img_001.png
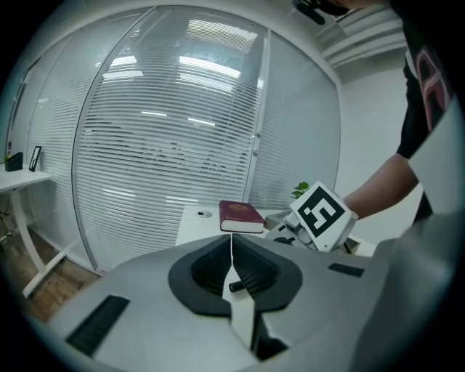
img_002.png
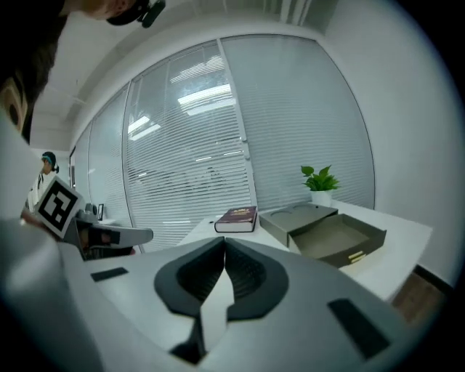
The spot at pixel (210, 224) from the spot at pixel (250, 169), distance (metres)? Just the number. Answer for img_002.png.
0.375
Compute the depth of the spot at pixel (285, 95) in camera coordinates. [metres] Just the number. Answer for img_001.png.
0.601
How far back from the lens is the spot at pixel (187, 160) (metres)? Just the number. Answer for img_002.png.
0.678
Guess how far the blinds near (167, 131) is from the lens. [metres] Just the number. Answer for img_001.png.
0.437
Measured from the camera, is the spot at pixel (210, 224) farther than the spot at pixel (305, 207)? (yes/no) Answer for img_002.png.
yes
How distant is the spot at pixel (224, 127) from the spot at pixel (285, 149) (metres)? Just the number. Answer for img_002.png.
0.398
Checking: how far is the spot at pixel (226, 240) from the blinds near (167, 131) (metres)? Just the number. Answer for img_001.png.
0.536
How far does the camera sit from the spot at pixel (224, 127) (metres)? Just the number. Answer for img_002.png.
0.639
